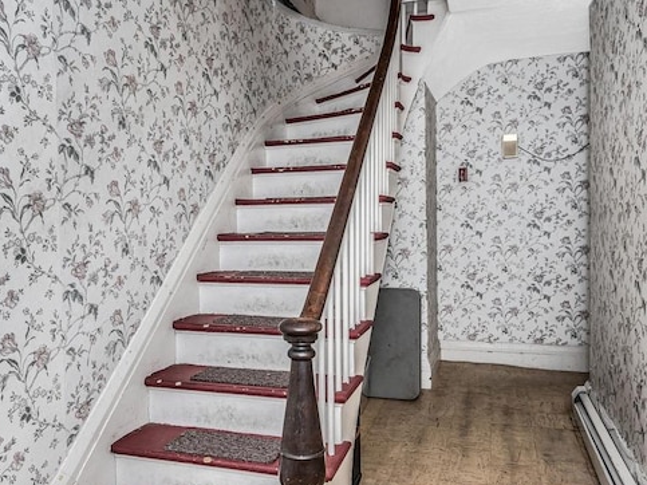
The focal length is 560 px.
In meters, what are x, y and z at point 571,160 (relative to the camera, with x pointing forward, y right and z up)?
(4.37, 1.88, 0.63)

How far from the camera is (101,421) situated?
2005mm

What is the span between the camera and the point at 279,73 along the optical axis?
4.00 metres

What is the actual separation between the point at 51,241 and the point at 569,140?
3.87 metres

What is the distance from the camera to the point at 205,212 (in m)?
2.84

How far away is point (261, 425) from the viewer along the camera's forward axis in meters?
2.15

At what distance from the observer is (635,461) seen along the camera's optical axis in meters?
2.42

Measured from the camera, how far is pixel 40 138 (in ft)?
5.69

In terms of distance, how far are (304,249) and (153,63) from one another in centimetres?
115

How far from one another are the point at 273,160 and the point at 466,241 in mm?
1876

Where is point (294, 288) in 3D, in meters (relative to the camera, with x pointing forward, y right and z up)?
(2.60, -0.14, -0.22)

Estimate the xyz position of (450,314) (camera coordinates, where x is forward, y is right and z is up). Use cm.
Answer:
(465, 103, -58)

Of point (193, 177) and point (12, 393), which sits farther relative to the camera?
point (193, 177)

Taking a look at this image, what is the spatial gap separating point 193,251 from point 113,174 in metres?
0.68

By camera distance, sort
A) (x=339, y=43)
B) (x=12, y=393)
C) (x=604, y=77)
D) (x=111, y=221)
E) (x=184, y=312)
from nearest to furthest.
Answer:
(x=12, y=393) → (x=111, y=221) → (x=184, y=312) → (x=604, y=77) → (x=339, y=43)

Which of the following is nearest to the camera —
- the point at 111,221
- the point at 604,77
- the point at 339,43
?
the point at 111,221

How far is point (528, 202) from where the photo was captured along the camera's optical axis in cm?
447

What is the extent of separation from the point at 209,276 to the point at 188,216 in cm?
31

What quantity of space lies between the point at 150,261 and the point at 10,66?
3.28 feet

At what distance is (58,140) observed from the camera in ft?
5.95

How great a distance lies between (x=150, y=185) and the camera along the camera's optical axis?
236cm

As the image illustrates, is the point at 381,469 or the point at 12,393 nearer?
the point at 12,393

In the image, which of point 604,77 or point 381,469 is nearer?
point 381,469
